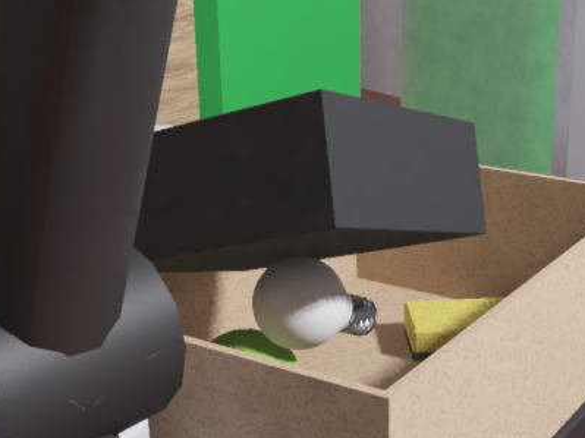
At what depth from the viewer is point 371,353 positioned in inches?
32.11

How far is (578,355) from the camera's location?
712 mm

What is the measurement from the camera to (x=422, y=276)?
3.029 ft

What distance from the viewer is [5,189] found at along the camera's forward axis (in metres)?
0.342

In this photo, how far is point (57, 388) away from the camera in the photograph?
374 mm

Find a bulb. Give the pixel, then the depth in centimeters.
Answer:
(308,305), 65.1 centimeters

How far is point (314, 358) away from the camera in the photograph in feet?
2.663

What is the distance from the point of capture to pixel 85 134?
0.333m

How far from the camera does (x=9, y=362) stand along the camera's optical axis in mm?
363

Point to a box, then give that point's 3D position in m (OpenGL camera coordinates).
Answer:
(307, 183), at (0.007, 0.017, -0.545)
